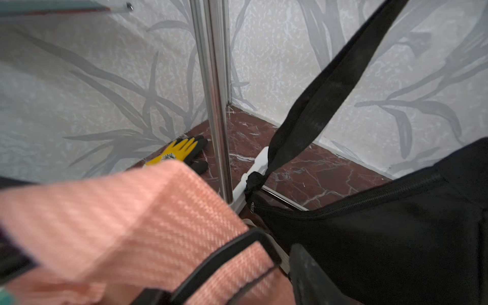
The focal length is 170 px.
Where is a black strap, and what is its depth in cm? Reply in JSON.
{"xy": [319, 102], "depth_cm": 14.4}
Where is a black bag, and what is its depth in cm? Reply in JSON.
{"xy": [397, 242], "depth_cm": 15.7}
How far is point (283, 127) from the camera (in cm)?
19.2
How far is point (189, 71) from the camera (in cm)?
56.7
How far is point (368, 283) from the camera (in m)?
0.208
